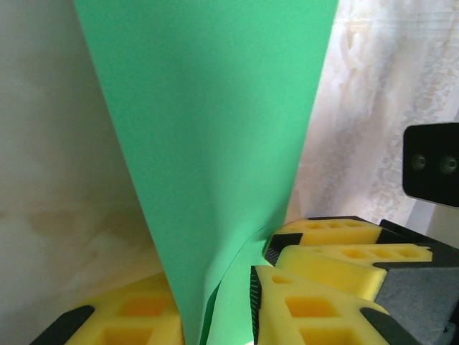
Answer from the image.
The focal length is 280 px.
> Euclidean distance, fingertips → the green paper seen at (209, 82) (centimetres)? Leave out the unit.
6.2
